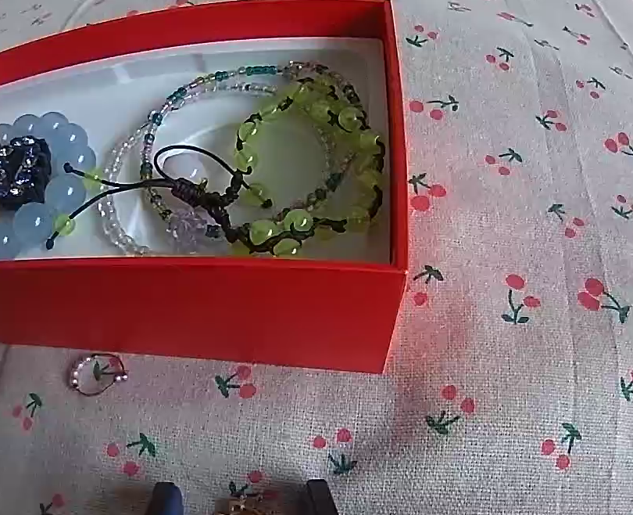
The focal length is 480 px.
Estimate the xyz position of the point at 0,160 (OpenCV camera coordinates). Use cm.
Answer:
(-8.7, -3.3, 11.5)

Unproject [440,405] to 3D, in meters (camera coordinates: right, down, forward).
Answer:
(0.033, 0.037, 0.118)

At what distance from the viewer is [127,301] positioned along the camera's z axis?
0.329ft

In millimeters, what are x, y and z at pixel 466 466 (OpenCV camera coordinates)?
(39, 50, 109)

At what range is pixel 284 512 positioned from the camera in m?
0.107

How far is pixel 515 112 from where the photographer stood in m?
0.172

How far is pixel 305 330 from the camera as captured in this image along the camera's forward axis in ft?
0.346

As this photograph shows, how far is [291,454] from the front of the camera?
115mm

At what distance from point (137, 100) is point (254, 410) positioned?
0.100m

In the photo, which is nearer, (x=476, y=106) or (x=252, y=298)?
(x=252, y=298)

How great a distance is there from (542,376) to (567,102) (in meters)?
0.117

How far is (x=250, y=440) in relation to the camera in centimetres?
11.8

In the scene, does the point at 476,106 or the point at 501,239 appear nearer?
the point at 501,239

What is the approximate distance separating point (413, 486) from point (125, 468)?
7.8cm

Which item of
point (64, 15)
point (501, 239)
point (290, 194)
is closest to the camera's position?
point (290, 194)

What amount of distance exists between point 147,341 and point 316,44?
100 millimetres

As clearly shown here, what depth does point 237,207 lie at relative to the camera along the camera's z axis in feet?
0.379

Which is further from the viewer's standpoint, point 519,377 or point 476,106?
point 476,106

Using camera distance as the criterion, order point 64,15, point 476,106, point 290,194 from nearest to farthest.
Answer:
point 290,194
point 476,106
point 64,15

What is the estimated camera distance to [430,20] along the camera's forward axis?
0.632 ft

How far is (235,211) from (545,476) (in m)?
0.102

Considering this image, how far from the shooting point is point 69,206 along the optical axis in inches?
4.57

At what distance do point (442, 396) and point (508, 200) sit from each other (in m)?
0.072
